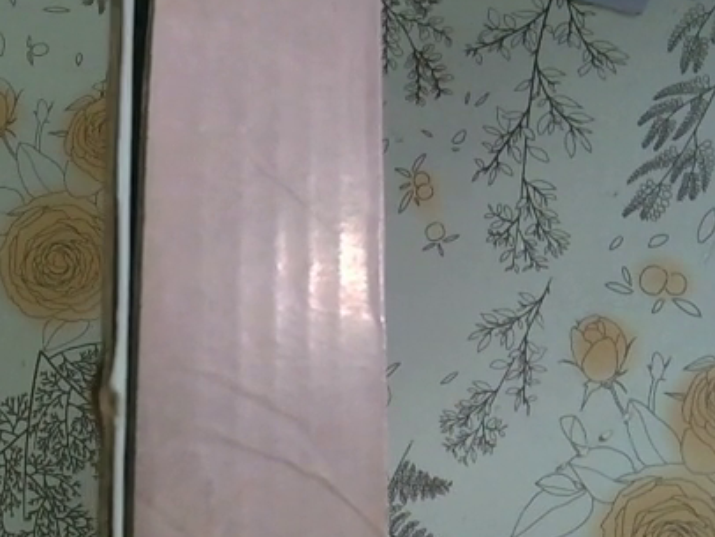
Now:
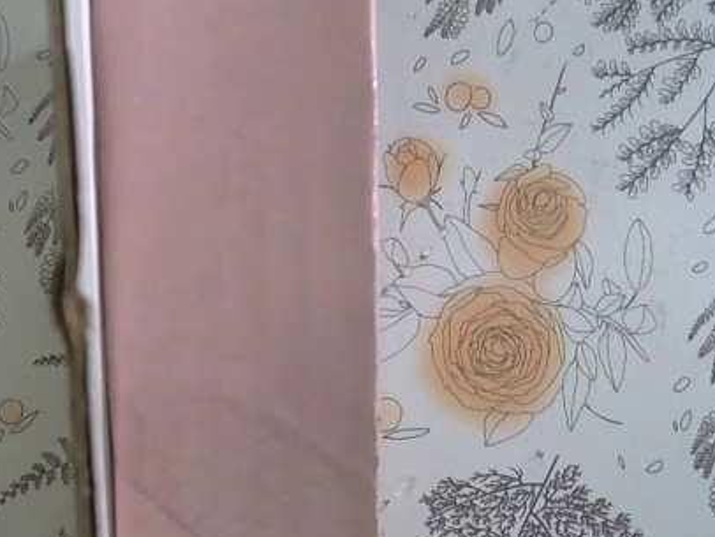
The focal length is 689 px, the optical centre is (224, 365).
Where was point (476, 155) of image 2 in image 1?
[667, 342]
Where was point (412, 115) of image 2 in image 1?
[604, 293]
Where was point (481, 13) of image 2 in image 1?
[684, 198]
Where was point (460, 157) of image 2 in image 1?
[650, 342]
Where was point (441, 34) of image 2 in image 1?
[640, 215]
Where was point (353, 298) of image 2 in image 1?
moved
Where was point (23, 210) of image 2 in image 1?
hidden
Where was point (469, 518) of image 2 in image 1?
out of view
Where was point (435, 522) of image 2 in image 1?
out of view
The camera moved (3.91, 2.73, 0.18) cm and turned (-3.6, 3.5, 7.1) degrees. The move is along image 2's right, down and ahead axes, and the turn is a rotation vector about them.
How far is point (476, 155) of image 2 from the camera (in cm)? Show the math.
Match in image 1: (667, 342)
Lens distortion: small
Without the rotation = (667, 342) rotated by (3.6, -3.5, -7.1) degrees = (604, 250)
Parallax in x = 604 − 476 = 128 px
Pixels from centre = 604 − 224 = 380 px
Depth = (focal length × move right − pixels from centre × move ahead) / parallax = (689 × 3.91 − 380 × 0.18) / 128 = (2693.99 − 68.4) / 128 = 2625.59 / 128 = 20.5 cm
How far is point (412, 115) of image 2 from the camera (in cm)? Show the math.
Match in image 1: (604, 293)
Lens distortion: small
Without the rotation = (604, 293) rotated by (3.6, -3.5, -7.1) degrees = (540, 209)
Parallax in x = 540 − 412 = 128 px
Pixels from centre = 540 − 224 = 316 px
Depth = (focal length × move right − pixels from centre × move ahead) / parallax = (689 × 3.91 − 316 × 0.18) / 128 = (2693.99 − 56.88) / 128 = 2637.11 / 128 = 20.6 cm
